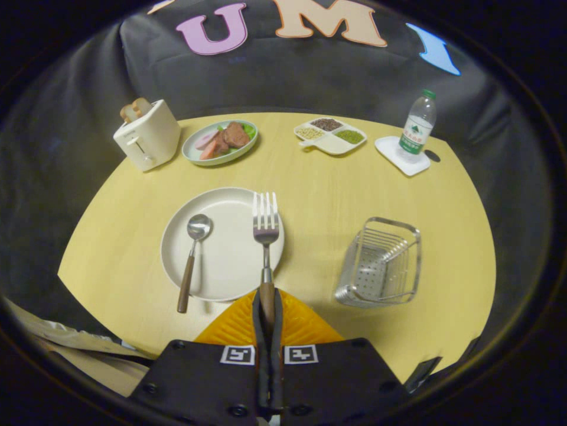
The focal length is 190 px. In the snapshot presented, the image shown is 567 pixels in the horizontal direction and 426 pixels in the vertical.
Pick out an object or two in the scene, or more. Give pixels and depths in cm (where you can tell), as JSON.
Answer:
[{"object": "wire cutlery holder", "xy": [381, 262]}, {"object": "fork", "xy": [266, 231]}, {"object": "spoon", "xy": [192, 254], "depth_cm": 26.9}, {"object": "white coaster", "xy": [400, 159], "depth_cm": 40.5}, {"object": "toaster", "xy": [148, 134], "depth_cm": 37.2}, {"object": "plate", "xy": [230, 266], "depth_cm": 28.1}]

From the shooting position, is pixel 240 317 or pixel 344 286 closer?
pixel 240 317

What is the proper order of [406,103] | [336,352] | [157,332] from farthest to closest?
[406,103]
[157,332]
[336,352]

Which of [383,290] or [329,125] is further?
[329,125]

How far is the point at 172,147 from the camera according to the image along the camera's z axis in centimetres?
46.9

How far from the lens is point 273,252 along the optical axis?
0.278 metres

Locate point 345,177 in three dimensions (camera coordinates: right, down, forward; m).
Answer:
(0.129, -0.086, 0.385)

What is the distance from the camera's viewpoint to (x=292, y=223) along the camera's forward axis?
0.325 meters

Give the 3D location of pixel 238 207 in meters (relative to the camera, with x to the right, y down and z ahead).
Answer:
(-0.082, -0.012, 0.345)

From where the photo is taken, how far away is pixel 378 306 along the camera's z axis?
21.2 centimetres

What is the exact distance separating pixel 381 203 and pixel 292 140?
28.8 cm

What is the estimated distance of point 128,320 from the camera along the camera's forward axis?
0.705 feet

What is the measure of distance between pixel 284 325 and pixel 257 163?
396mm

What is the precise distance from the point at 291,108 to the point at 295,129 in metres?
0.238

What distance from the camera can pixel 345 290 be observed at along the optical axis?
0.202 metres

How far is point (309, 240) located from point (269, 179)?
0.560 ft

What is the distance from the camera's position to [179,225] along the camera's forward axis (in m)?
0.320

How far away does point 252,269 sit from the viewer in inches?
10.80
